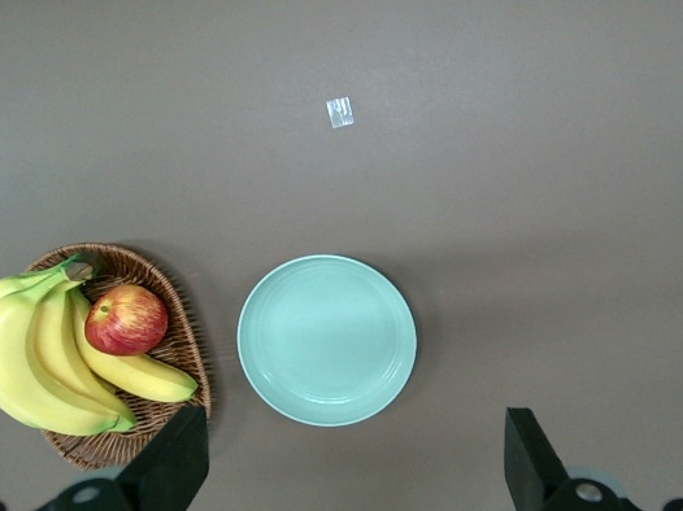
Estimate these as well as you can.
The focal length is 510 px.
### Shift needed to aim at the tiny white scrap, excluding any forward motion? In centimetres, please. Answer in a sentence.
Depth aside, aligning with the tiny white scrap needs a move of 4.3 cm left and 15.3 cm up.

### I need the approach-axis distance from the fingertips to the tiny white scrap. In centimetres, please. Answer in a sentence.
The approach-axis offset between the TCP and the tiny white scrap is 39.7 cm.

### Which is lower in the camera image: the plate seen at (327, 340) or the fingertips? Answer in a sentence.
The fingertips are lower in the camera image.

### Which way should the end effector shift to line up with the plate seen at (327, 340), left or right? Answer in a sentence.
The side of the gripper that the plate is on is the left.

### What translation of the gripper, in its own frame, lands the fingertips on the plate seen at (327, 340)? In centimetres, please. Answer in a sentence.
Measured from the fingertips in the gripper's own frame, the plate seen at (327, 340) lies 6.1 cm left, 10.2 cm down and 40.6 cm forward.

